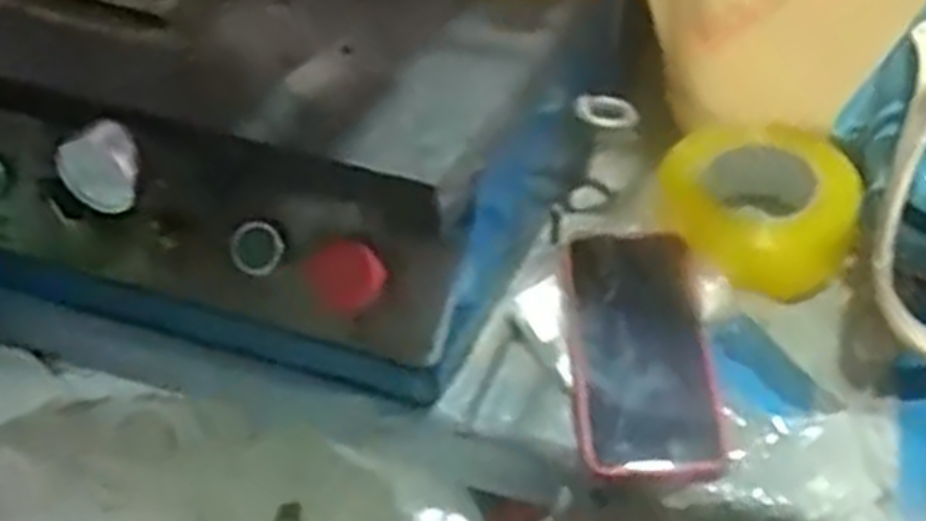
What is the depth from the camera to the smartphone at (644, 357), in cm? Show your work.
Edge pixels: (628, 234), (655, 479)
True size parallel to the image plane: about 14.5 cm
Size in pixels = sqrt((655 - 628)^2 + (479 - 234)^2) = 246 px
Focal length: about 1140 px
Distance = focal length * true size / size in pixels = 1140 * 14.5 / 246 = 67.2 cm
